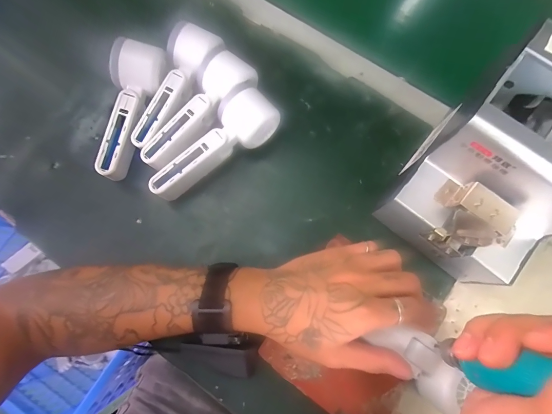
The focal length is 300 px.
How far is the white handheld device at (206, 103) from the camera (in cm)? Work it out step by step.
Edge pixels: (141, 159), (243, 61)
Real size ≈ 16.5 cm
Size in the image = √((243 - 141)² + (159 - 61)²) = 141 px
Depth = focal length × real size / size in the image = 300 × 16.5 / 141 = 35.1 cm
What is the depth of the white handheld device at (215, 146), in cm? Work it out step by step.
Edge pixels: (166, 199), (268, 100)
Real size ≈ 16.6 cm
Size in the image = √((268 - 166)² + (199 - 100)²) = 142 px
Depth = focal length × real size / size in the image = 300 × 16.6 / 142 = 35.1 cm
